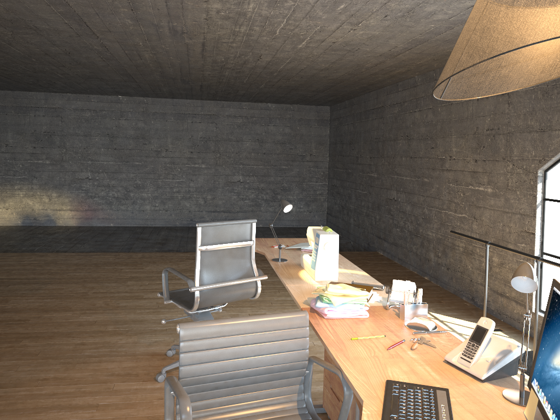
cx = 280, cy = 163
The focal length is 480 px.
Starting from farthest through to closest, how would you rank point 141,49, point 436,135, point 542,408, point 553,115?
point 436,135, point 141,49, point 553,115, point 542,408

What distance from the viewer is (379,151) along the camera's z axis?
7.43 meters

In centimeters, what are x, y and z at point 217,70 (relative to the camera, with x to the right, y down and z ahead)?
(-82, -121, 630)

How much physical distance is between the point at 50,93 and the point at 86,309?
249 inches

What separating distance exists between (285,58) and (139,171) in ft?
17.6

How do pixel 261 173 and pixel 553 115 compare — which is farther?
pixel 261 173

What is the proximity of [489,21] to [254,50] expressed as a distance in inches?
162

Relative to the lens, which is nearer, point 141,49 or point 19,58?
point 141,49

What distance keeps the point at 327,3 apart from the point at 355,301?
214 cm

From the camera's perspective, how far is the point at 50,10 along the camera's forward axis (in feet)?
12.4

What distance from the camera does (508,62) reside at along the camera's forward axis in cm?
134

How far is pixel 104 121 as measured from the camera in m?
9.57

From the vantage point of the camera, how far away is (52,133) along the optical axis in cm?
941

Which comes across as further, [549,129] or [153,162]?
[153,162]

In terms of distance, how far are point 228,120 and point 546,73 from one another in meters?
8.88

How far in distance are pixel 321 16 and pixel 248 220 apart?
169 centimetres

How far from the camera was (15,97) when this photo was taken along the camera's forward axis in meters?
9.29

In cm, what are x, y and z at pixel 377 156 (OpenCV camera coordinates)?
(152, -10, 754)

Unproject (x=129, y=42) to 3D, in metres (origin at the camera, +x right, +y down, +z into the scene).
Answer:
(-1.49, -1.20, 4.80)

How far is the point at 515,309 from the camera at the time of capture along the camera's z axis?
4.19m

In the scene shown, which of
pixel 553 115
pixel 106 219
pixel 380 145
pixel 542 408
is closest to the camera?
pixel 542 408

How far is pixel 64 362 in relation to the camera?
10.7 feet

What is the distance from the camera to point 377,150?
7.55m
